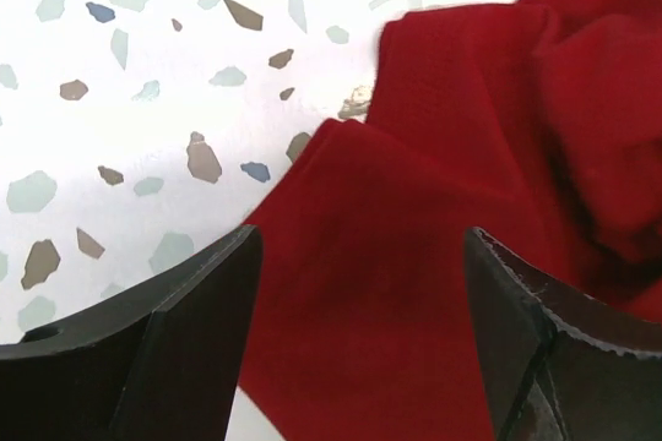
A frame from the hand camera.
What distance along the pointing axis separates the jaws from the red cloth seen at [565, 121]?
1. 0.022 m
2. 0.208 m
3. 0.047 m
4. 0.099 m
3
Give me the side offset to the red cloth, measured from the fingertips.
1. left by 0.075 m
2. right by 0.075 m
2
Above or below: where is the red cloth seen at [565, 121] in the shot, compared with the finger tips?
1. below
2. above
2
